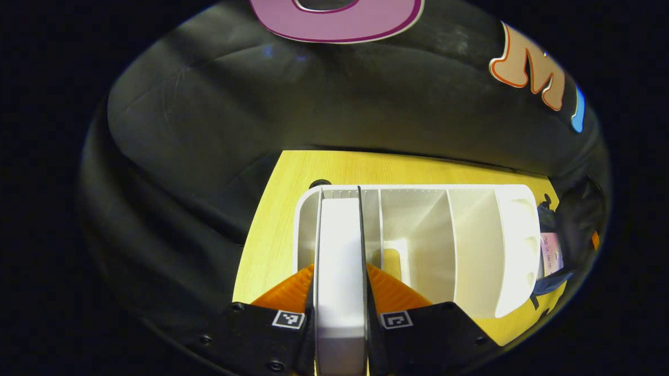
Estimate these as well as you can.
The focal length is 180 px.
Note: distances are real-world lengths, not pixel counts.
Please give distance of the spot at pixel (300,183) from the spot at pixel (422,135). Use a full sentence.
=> Measured in 3D, the distance from the spot at pixel (300,183) to the spot at pixel (422,135) is 28.4 cm.
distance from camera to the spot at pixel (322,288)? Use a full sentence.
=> The distance from the camera to the spot at pixel (322,288) comes out to 9.8 cm.
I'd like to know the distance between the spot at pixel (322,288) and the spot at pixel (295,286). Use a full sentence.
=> The spot at pixel (322,288) and the spot at pixel (295,286) are 1.7 cm apart.
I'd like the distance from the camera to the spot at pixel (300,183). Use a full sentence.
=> In camera coordinates, the spot at pixel (300,183) has a depth of 38.1 cm.
